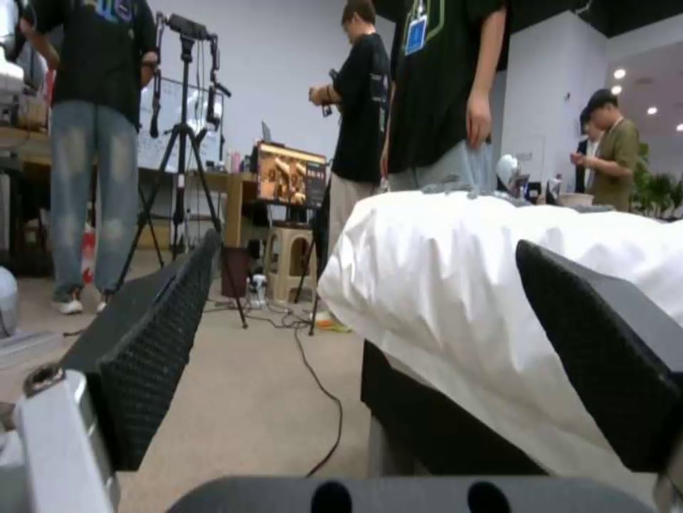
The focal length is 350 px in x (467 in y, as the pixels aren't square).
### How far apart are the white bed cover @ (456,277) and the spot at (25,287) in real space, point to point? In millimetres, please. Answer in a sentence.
The real-world distance between the white bed cover @ (456,277) and the spot at (25,287) is approximately 2562 millimetres.

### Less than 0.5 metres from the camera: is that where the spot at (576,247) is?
yes

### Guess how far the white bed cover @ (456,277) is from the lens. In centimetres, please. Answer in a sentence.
The range from the camera to the white bed cover @ (456,277) is 46.6 centimetres.

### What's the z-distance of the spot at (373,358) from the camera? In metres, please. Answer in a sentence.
In camera coordinates, the spot at (373,358) has a depth of 0.753 metres.

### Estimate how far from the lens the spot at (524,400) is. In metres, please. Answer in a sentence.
The camera sees the spot at (524,400) at a depth of 0.378 metres.

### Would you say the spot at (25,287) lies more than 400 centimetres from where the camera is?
no

